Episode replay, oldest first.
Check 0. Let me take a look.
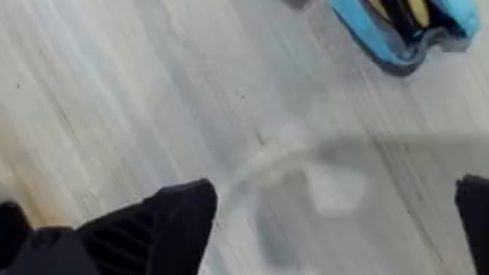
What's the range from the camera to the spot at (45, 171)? Approximately 45.1 centimetres.
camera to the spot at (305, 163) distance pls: Approximately 40.9 centimetres.
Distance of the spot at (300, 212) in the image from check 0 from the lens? Approximately 41.2 centimetres.
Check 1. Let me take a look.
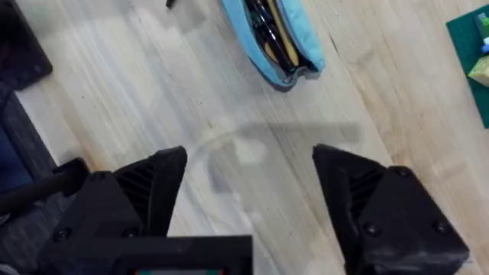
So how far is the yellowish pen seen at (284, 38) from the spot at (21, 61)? Approximately 37.5 centimetres.
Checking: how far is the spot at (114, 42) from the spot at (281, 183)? Approximately 31.8 centimetres.
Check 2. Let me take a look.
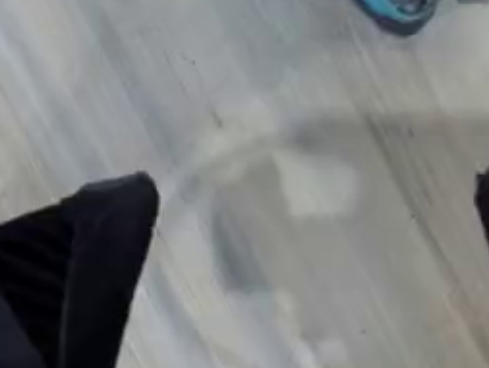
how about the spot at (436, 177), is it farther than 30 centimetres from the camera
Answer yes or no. Yes.
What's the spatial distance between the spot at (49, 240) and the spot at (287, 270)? Approximately 27.2 centimetres.
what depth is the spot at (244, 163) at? Approximately 41.5 centimetres.
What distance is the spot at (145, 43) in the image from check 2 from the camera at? Approximately 41.2 centimetres.
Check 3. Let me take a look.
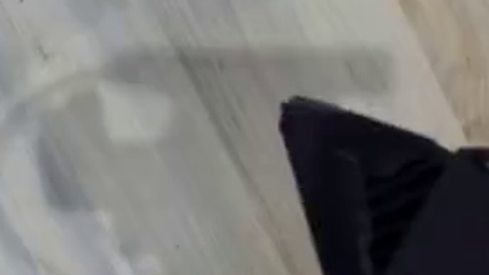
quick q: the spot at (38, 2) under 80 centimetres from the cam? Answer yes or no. Yes.
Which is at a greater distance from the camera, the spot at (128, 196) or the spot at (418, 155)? The spot at (128, 196).
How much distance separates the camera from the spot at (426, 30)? Approximately 42.1 centimetres.
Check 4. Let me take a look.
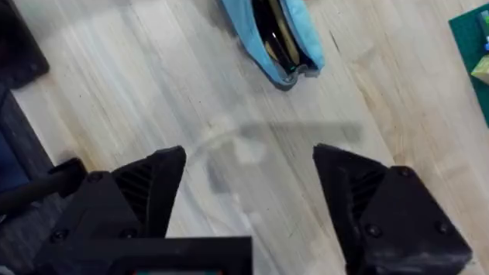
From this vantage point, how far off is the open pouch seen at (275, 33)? Approximately 35.4 centimetres.
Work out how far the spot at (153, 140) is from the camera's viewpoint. Approximately 41.8 centimetres.
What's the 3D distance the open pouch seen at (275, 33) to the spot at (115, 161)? Approximately 29.4 centimetres.
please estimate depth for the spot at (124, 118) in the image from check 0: Approximately 43.6 centimetres.
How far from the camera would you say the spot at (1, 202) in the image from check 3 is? Approximately 40.6 centimetres.
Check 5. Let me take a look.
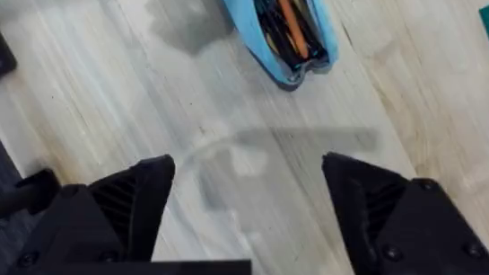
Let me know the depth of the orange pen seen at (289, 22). Approximately 35.2 centimetres.
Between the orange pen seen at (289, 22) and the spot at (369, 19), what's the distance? Approximately 11.0 centimetres.
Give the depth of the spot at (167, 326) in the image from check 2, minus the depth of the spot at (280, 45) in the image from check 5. 7.1 centimetres.
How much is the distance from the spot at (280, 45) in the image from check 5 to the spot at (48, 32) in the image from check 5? Approximately 28.8 centimetres.
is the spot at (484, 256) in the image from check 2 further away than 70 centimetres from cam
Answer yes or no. No.
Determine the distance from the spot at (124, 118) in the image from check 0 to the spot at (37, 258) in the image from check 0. Approximately 29.7 centimetres.
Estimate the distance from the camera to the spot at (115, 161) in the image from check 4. Approximately 42.4 centimetres.
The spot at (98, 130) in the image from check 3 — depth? Approximately 40.6 centimetres.
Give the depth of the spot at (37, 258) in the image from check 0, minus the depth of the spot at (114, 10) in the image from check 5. -26.0 centimetres.
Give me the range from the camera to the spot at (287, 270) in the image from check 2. Approximately 42.1 centimetres.
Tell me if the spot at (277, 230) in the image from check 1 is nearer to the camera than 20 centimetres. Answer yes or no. No.
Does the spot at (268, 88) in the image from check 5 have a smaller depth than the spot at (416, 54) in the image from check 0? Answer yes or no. No.
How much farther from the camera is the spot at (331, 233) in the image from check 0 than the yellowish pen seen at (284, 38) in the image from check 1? 6.8 centimetres.
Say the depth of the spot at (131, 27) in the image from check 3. Approximately 39.7 centimetres.
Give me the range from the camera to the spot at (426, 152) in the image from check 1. Approximately 40.2 centimetres.
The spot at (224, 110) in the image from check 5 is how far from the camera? Approximately 40.8 centimetres.
